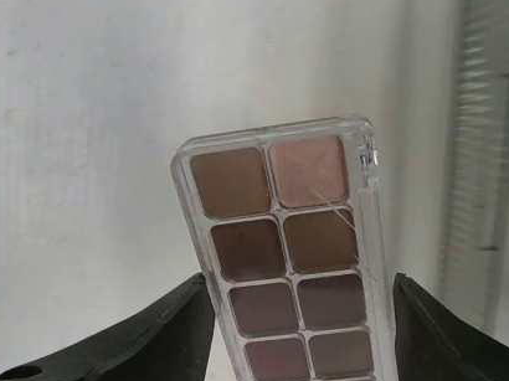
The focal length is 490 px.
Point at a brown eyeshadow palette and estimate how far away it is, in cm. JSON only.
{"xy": [282, 200], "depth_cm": 12.4}
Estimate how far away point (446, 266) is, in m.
0.310
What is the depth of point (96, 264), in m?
0.257
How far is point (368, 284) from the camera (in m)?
0.134
